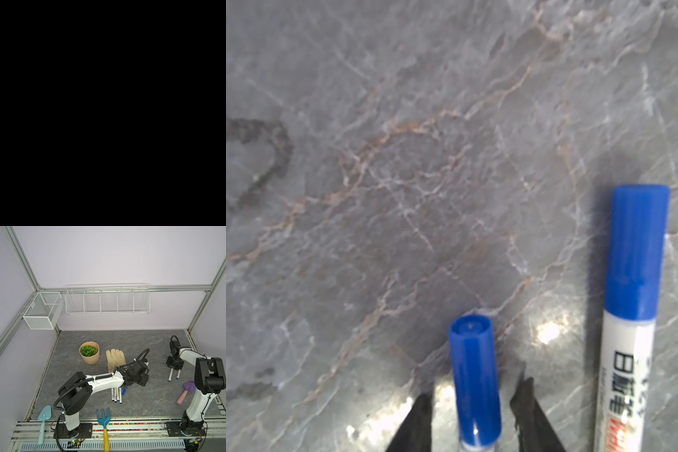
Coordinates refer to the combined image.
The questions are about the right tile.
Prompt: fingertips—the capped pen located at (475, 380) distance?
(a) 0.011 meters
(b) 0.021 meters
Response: b

